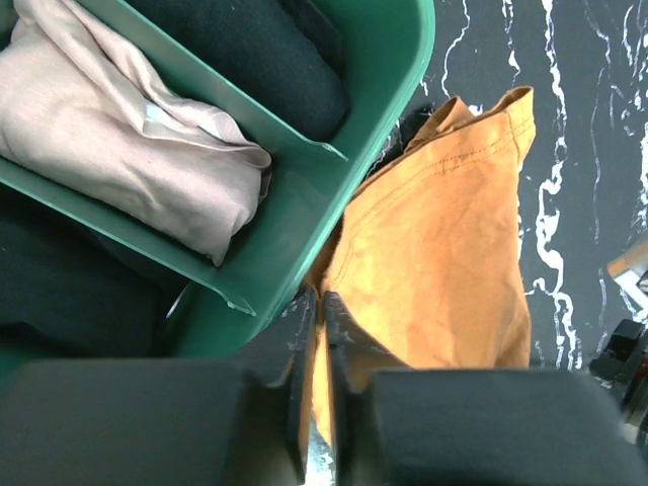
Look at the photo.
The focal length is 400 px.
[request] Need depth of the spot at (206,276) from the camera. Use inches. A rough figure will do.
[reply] Approximately 6 in.
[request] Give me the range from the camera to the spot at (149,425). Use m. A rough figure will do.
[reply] Approximately 0.03 m.
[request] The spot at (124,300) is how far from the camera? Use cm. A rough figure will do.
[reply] Approximately 15 cm.
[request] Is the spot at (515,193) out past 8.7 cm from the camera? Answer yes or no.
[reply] Yes.
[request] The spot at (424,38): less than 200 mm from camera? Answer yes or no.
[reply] Yes.
